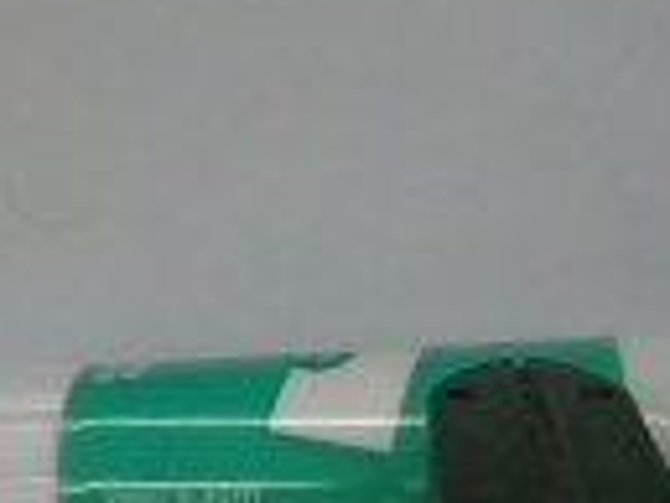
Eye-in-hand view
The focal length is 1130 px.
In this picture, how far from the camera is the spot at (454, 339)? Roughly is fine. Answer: approx. 0.14 metres
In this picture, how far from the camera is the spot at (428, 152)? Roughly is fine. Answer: approx. 0.16 metres
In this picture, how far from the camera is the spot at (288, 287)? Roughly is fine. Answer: approx. 0.15 metres
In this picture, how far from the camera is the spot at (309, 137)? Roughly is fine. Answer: approx. 0.16 metres
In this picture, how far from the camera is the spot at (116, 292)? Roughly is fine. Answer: approx. 0.15 metres
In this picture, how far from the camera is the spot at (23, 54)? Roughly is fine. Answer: approx. 0.18 metres
